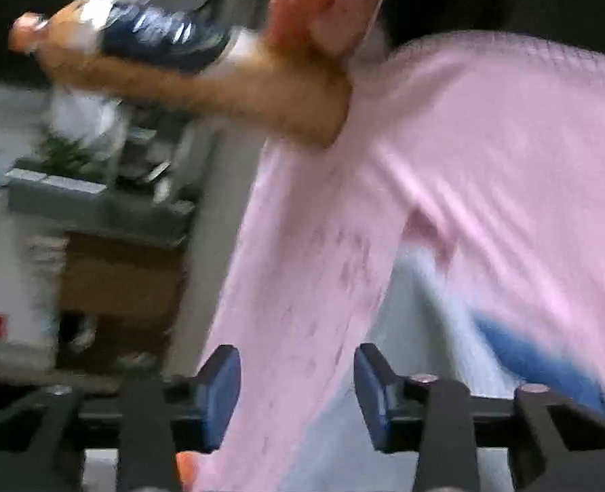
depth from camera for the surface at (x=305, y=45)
0.40 meters

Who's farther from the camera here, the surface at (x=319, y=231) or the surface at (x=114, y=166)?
the surface at (x=114, y=166)

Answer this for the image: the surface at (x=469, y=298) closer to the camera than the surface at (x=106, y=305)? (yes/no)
yes

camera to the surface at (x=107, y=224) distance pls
2.34 meters

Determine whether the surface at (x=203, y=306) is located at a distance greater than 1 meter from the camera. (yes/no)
yes

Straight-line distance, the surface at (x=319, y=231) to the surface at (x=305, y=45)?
0.16 meters

